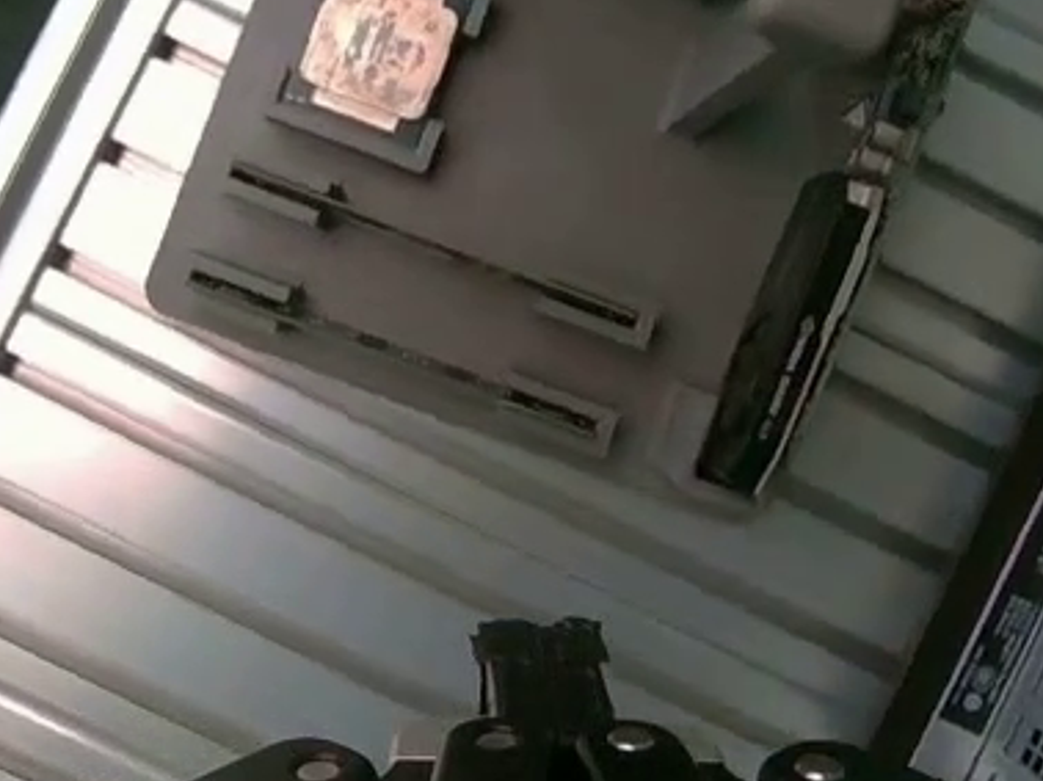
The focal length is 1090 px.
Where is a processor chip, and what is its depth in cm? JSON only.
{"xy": [373, 64], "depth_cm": 35.0}
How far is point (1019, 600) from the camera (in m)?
0.35
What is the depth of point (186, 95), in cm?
37.0
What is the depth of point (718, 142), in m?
0.37
